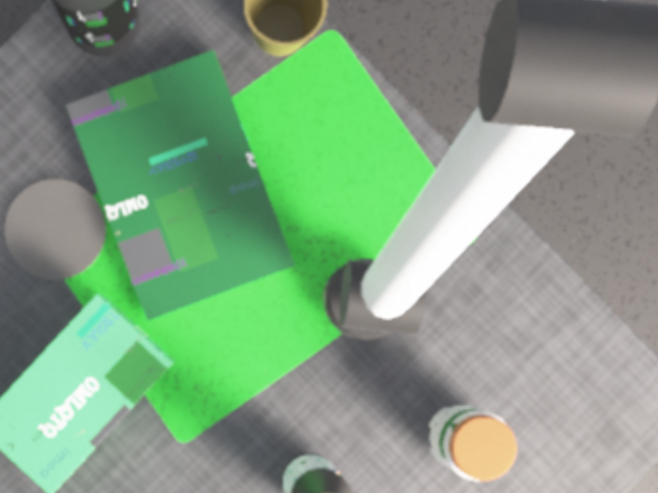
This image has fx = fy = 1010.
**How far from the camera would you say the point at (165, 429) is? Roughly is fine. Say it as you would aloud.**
one hundred one centimetres

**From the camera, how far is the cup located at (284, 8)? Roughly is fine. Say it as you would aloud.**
one hundred five centimetres

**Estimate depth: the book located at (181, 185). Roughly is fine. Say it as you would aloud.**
one hundred one centimetres

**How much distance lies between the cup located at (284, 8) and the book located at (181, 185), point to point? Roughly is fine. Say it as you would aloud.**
twenty-one centimetres

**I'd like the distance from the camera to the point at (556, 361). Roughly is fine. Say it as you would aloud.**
one hundred six centimetres

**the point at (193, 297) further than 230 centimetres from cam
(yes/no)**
no

